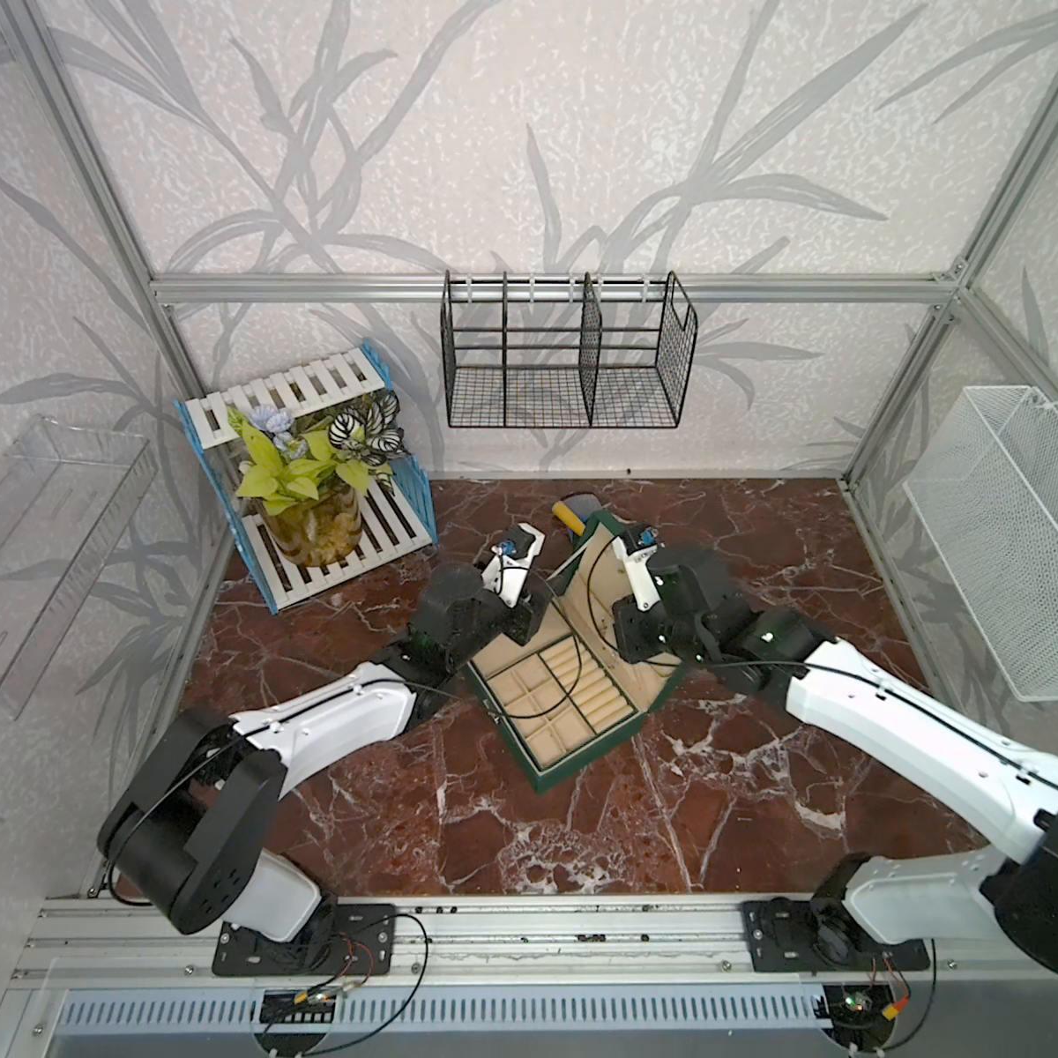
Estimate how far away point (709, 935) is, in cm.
76.3
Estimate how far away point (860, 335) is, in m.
1.05
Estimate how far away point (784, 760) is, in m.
0.89
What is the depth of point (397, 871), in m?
0.80
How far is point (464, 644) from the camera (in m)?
0.70
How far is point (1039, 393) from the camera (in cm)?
79.8
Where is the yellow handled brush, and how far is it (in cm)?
(574, 510), 115.4 cm
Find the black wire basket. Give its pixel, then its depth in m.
(517, 352), 1.081 m
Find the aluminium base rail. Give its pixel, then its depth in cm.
(599, 979), 73.5 cm
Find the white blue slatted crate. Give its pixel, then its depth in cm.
(398, 518), 114.2 cm
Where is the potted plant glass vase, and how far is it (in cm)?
(309, 478), 88.1 cm
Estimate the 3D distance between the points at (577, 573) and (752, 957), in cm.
51.2
